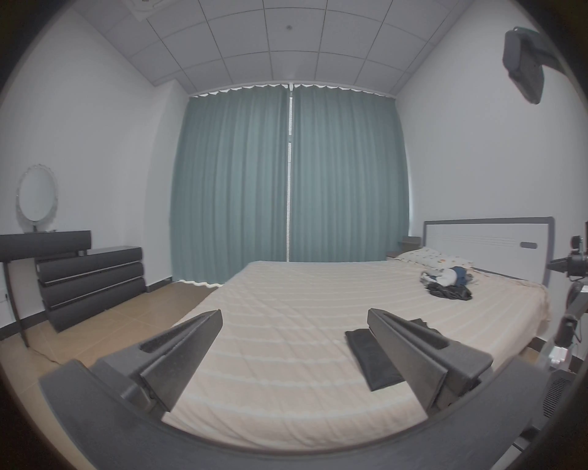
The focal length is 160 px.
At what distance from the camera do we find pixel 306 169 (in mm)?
1864

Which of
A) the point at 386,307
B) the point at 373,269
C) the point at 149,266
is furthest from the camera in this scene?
the point at 149,266

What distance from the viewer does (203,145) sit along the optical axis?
181.6cm

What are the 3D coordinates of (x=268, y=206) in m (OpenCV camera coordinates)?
(-0.300, -0.343, 1.879)

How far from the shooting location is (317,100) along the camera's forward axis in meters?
1.82

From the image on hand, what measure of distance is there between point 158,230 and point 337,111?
2.87m

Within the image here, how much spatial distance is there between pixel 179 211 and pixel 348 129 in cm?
254.7

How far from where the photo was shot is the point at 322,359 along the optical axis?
35.1 cm

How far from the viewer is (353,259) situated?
6.362 feet

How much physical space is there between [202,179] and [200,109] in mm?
1188

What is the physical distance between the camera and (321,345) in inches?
16.16

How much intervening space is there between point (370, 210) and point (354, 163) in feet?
2.11

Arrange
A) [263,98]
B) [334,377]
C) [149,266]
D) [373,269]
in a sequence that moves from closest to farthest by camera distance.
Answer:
[334,377], [373,269], [149,266], [263,98]

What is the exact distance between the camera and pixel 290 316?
0.58 m

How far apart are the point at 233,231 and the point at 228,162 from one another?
901 millimetres

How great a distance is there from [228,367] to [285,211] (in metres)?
1.70

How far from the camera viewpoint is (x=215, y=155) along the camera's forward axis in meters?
1.83

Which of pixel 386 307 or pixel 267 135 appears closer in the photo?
pixel 386 307

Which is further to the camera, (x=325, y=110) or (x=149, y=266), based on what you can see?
(x=325, y=110)

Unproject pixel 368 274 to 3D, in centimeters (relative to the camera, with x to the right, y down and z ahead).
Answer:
(58.3, 30.5, 115.0)

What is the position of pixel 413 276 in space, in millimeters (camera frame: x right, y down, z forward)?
(904, 312, 995)

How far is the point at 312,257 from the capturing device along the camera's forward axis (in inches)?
76.00

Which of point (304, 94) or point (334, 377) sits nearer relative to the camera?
point (334, 377)
